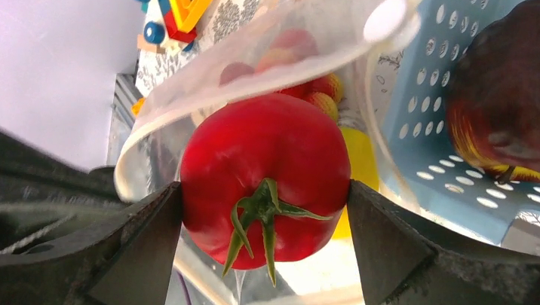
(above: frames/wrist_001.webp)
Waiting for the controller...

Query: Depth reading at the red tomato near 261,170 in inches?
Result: 4.9 inches
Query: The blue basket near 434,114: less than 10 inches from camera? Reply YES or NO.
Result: YES
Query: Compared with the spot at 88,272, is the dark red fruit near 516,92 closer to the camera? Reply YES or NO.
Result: NO
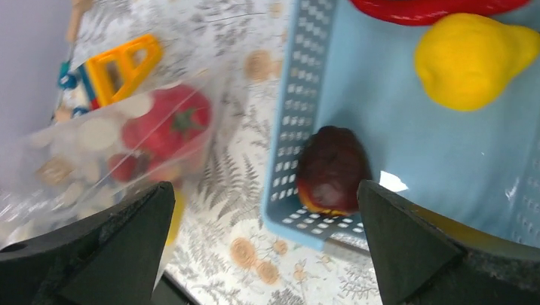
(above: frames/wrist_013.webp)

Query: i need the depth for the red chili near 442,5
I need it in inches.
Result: 10.7 inches
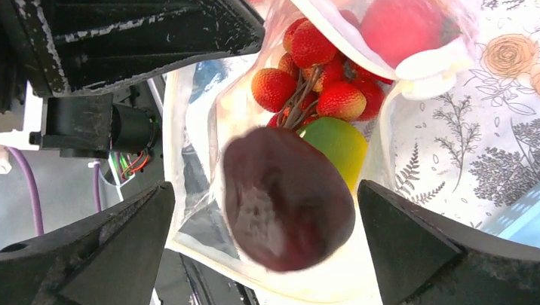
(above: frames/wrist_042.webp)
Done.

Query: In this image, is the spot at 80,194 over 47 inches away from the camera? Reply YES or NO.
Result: NO
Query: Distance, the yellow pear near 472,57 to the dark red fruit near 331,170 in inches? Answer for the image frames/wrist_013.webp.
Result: 5.4 inches
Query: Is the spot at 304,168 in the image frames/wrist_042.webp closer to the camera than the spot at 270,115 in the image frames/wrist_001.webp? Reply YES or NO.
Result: NO
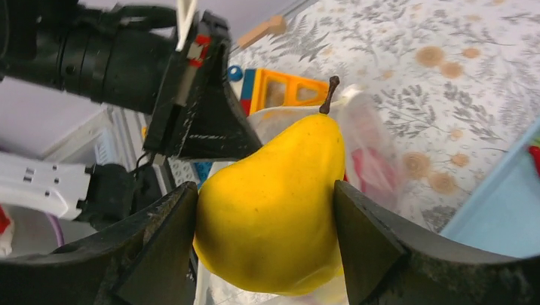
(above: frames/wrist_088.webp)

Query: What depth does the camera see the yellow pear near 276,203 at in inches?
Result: 5.0 inches
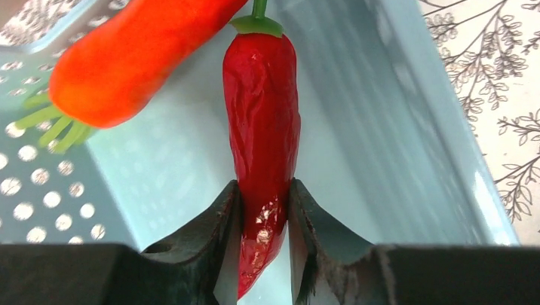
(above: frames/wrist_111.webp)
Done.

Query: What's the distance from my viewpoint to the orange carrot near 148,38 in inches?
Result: 4.4 inches
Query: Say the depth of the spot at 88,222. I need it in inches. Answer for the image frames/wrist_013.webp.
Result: 3.7 inches
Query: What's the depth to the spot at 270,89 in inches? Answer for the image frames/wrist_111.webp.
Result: 4.2 inches
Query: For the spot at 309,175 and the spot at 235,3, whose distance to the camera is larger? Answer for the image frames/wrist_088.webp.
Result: the spot at 235,3
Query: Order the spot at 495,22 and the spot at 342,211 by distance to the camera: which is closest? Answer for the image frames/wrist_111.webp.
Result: the spot at 495,22
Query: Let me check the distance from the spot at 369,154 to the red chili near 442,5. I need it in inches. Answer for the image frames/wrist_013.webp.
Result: 5.9 inches
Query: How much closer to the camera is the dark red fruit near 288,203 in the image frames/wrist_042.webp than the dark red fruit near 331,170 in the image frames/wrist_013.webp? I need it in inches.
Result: 4.2 inches
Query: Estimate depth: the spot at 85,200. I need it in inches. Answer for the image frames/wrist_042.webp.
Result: 19.7 inches
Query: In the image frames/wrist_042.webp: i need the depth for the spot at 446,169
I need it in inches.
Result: 11.9 inches
